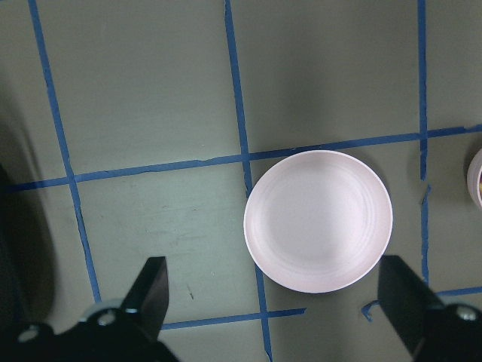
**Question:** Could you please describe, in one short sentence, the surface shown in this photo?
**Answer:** It is a flat, greyish surface marked with a grid.

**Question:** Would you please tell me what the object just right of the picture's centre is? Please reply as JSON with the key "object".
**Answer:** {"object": "plate"}

**Question:** Compute the distance from the fingertips to the plate at (318,221).
**Answer:** 344 mm

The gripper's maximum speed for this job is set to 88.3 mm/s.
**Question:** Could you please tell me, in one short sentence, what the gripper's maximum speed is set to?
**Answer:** The gripper's maximum speed is set to 88.3 mm/s.

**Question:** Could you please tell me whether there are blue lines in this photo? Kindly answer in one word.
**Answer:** Yes

